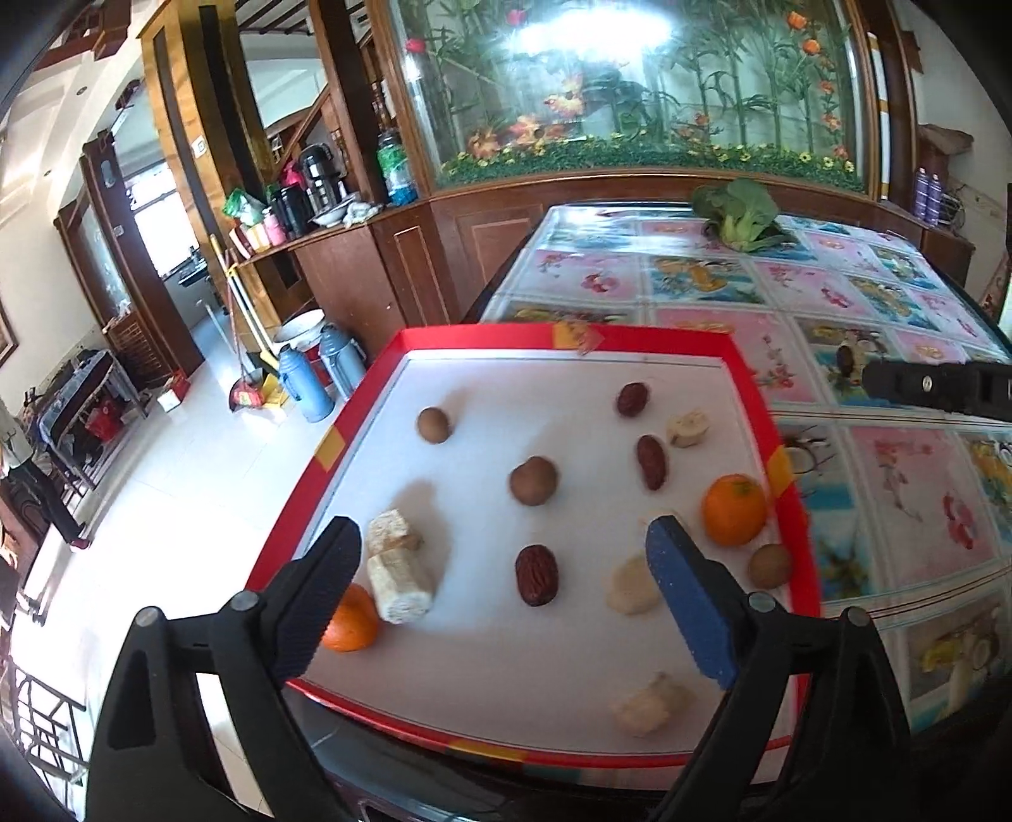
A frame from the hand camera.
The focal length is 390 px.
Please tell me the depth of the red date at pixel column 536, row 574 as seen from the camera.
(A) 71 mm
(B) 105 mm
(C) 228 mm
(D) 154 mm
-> D
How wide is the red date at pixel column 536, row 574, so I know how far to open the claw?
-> 19 mm
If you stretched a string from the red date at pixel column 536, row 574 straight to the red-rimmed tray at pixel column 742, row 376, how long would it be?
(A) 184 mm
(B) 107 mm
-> A
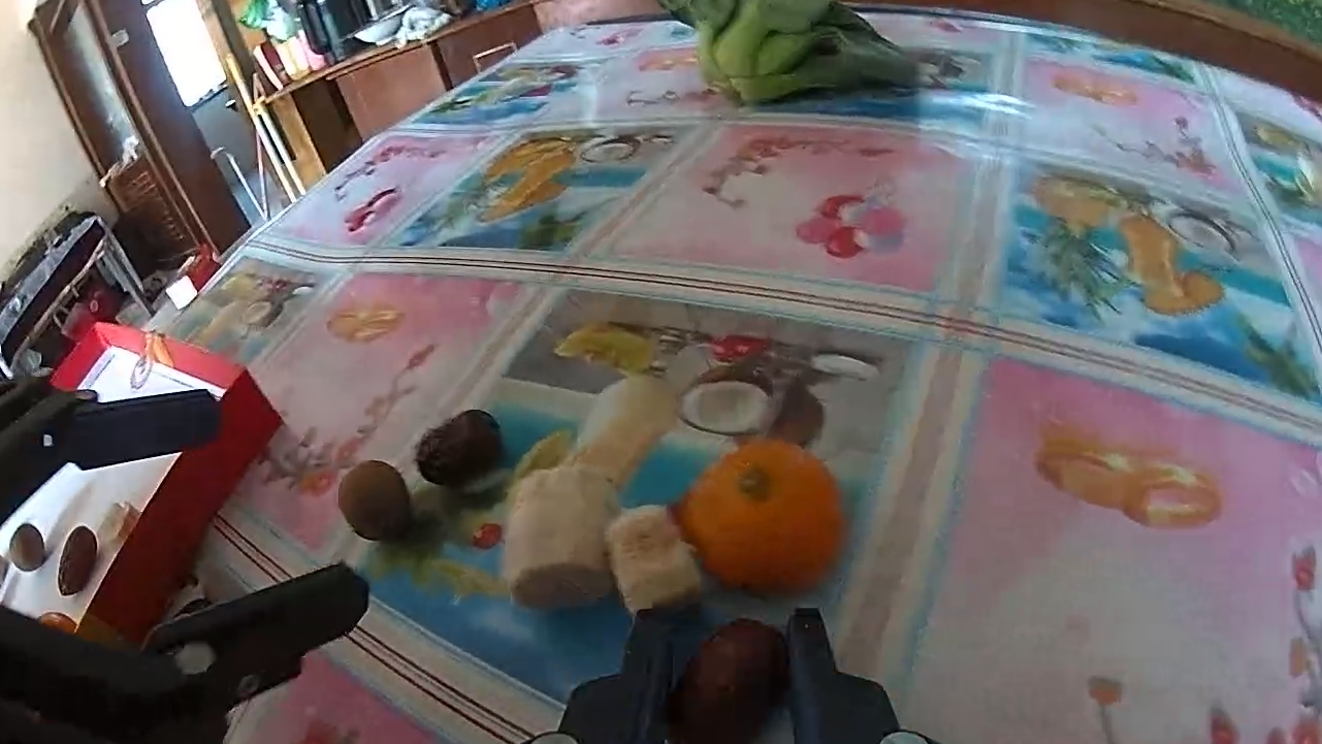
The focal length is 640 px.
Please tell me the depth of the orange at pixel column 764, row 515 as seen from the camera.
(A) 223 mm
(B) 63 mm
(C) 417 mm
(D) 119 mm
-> D
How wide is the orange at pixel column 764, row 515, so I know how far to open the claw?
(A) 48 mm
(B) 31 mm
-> B
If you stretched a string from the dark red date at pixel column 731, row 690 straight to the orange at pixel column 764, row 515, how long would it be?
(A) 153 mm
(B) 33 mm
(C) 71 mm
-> B
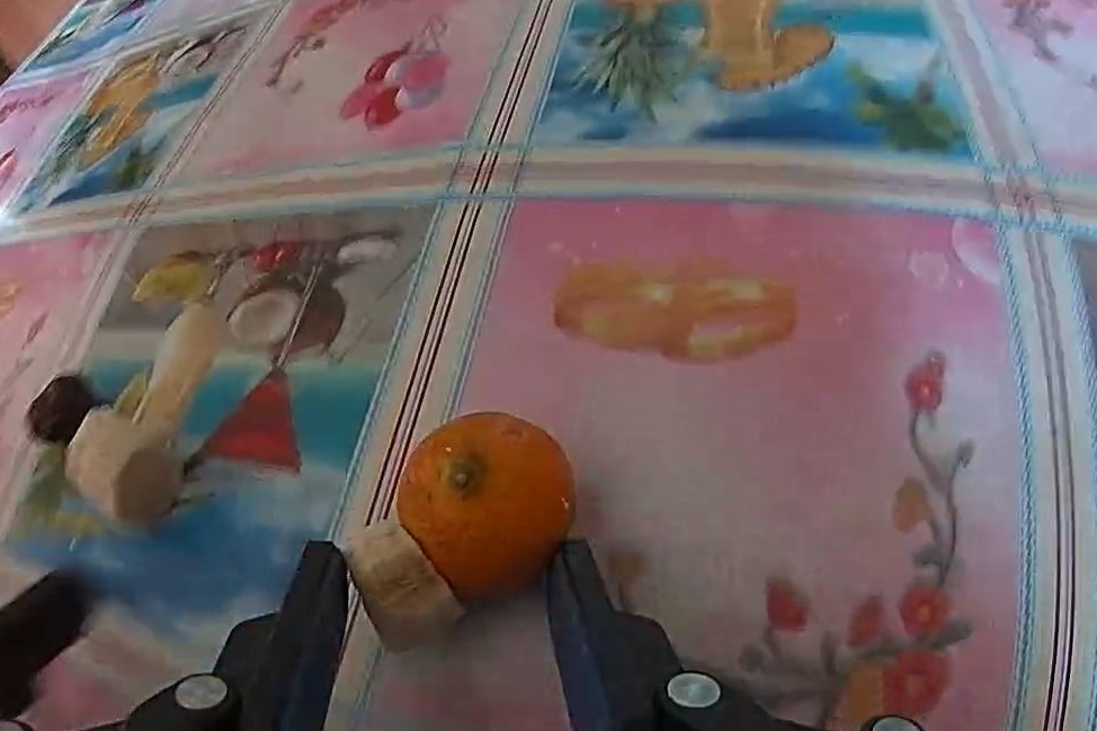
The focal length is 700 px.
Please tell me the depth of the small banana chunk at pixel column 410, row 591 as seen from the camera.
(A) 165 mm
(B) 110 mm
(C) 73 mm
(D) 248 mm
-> B
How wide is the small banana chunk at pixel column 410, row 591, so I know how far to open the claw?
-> 13 mm
